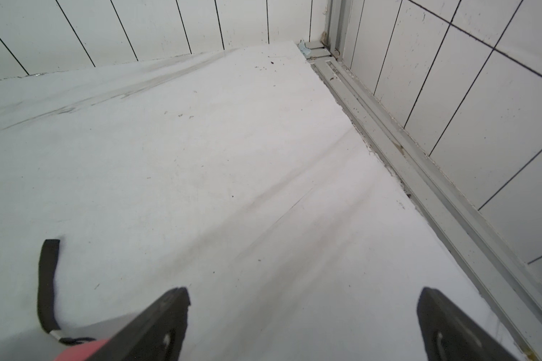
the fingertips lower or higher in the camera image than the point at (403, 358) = higher
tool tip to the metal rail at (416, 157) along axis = 0.187 metres
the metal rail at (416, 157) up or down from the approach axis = down
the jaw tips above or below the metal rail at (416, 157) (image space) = below
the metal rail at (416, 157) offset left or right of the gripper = 0.126 metres to the right
